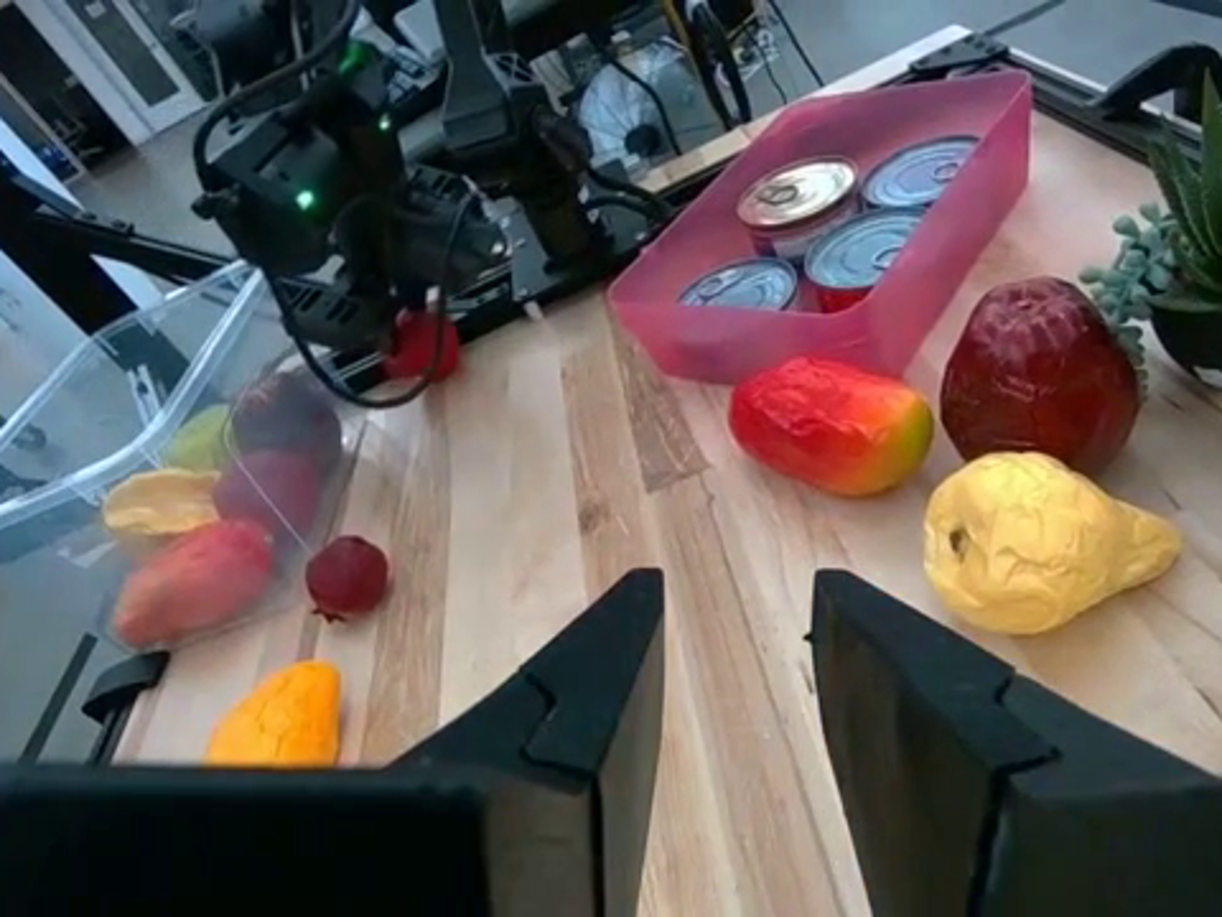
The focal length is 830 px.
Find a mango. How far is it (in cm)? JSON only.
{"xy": [831, 424], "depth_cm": 38.3}
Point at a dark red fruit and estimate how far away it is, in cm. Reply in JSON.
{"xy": [1042, 383], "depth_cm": 32.7}
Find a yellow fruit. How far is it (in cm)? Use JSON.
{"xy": [1042, 546], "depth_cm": 27.8}
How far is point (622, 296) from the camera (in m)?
0.524
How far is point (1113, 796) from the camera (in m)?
0.049
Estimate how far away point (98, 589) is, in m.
0.499
